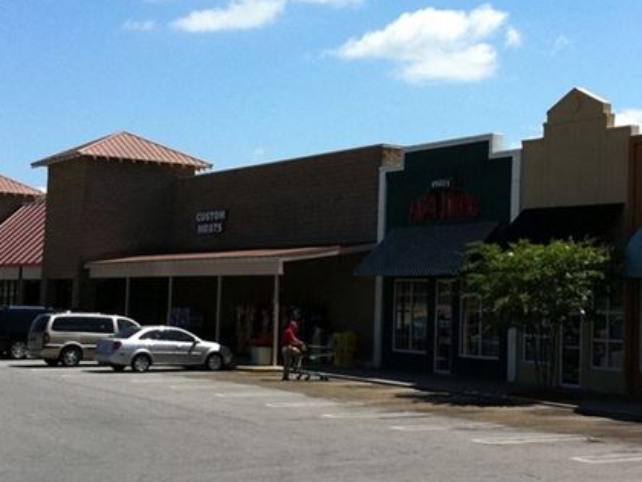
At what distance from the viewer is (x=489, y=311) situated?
29.8m

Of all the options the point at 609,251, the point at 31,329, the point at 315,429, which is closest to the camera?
the point at 315,429

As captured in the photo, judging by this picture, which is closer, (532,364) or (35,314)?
(532,364)

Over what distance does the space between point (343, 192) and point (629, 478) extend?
25857 millimetres

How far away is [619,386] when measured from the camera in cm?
2853

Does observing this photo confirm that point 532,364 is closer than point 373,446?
No

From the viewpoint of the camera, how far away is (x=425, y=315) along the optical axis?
3571 centimetres

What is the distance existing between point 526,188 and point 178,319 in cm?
2114

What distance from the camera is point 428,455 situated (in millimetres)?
17238

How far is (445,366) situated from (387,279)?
153 inches

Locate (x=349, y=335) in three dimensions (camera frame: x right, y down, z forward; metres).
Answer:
(0.89, 2.94, 37.91)

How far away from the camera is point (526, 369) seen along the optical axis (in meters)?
31.5

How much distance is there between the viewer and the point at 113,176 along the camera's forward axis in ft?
172

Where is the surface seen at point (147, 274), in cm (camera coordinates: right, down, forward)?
(-639, 123, 4557)

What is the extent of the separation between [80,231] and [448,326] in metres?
22.3

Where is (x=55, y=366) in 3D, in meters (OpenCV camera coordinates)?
(-8.12, 3.84, 38.18)

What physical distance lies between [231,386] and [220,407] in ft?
20.1

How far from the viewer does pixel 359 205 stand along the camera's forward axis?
129 feet

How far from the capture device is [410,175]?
121 ft

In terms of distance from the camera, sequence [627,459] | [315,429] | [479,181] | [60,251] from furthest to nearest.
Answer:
[60,251]
[479,181]
[315,429]
[627,459]

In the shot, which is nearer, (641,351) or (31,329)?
(641,351)

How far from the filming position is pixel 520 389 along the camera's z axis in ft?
95.6

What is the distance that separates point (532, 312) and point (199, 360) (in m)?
13.6
